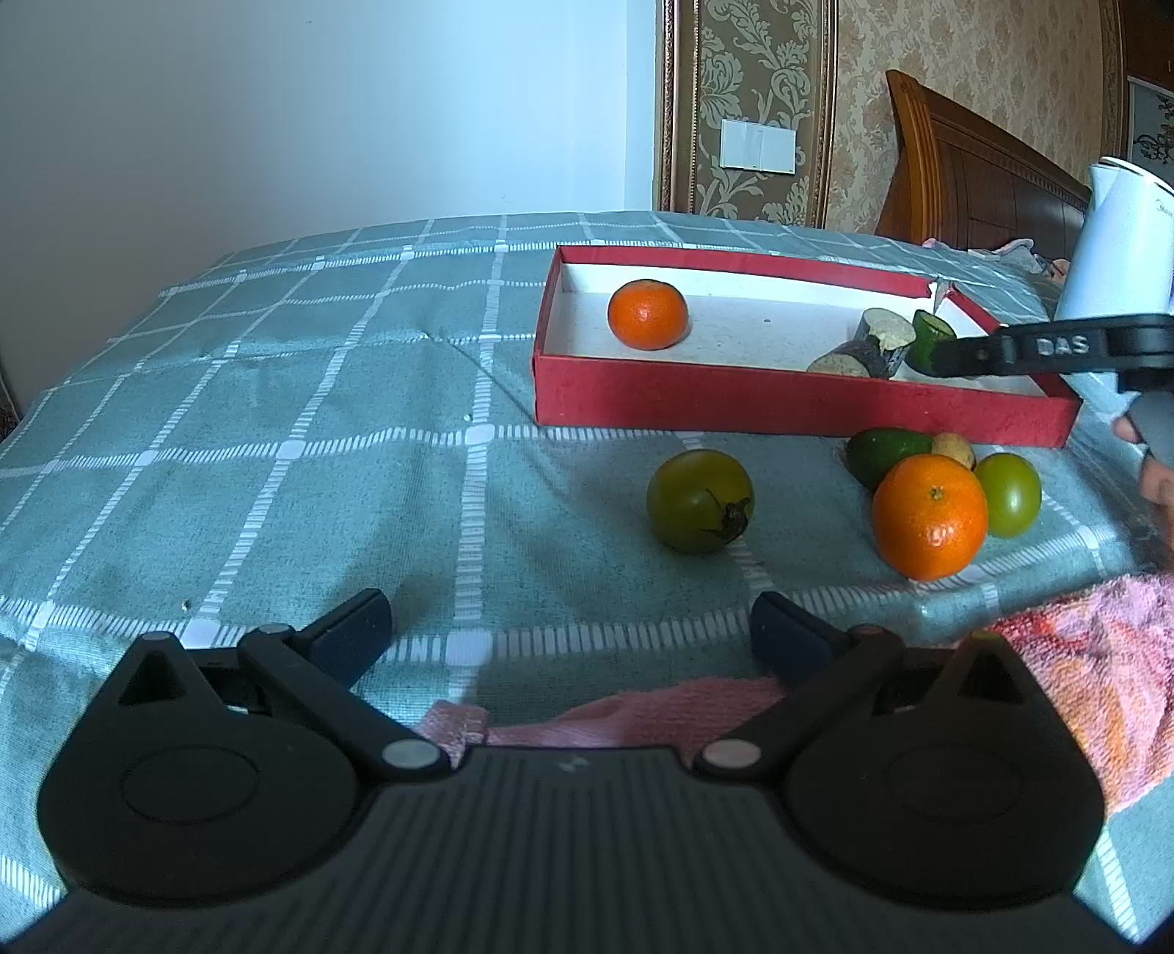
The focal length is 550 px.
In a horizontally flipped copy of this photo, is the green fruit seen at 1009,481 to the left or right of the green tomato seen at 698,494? left
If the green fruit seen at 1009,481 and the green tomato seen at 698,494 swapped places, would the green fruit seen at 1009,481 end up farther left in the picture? yes
